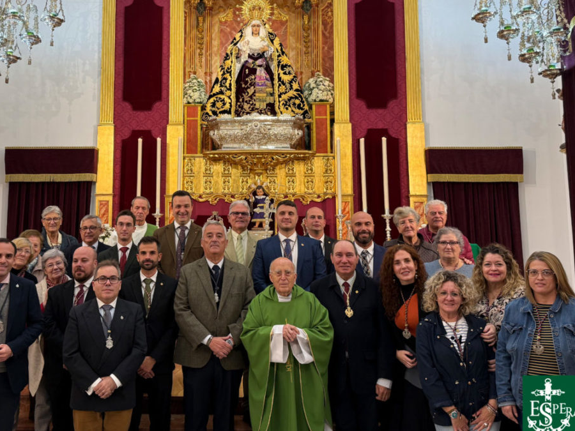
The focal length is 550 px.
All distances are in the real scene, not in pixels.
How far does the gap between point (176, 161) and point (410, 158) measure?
129 inches

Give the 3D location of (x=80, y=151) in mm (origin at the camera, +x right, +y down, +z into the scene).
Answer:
(-2861, -882, 7497)

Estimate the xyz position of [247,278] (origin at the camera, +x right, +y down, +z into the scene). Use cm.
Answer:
(-26, 41, 351)

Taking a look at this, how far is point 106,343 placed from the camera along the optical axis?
3043mm

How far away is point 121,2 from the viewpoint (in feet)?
26.1

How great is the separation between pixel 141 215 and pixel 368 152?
4.02 meters

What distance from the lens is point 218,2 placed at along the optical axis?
336 inches

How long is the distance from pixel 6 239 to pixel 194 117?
4755 millimetres

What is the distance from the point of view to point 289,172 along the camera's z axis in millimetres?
7575

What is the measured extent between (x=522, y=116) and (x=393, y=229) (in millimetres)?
2435

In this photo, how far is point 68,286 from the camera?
342cm

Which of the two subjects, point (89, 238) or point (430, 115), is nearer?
point (89, 238)

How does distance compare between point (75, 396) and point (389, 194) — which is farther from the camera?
point (389, 194)

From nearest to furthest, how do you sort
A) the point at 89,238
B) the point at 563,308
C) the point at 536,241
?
the point at 563,308
the point at 89,238
the point at 536,241

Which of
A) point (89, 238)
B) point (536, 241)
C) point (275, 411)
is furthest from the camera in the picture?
point (536, 241)

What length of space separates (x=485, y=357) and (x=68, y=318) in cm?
241

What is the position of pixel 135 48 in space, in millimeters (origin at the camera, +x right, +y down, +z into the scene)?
(-2210, -2419, 7886)

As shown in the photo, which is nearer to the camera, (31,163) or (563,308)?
(563,308)

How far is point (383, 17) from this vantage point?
26.1 feet

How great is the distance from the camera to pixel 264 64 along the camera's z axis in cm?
759

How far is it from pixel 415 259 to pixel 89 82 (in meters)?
6.21

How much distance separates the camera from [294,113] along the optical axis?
24.7 ft

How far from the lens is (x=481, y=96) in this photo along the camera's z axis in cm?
774
